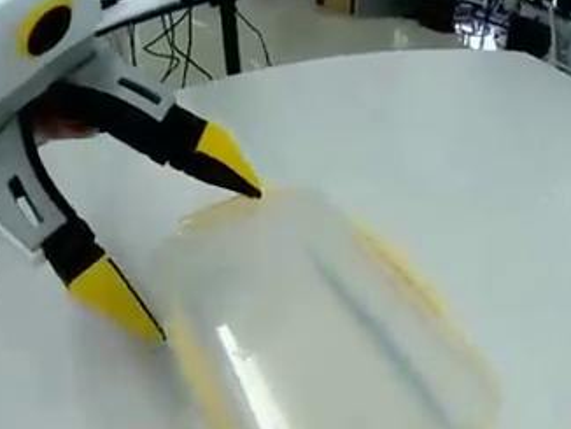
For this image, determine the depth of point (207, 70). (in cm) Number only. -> 249.4
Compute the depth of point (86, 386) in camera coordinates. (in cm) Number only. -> 20.1
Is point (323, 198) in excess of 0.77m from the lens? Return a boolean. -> False
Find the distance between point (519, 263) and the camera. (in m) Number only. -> 0.258
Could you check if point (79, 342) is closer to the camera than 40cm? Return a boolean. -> True
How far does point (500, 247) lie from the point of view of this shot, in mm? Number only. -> 272
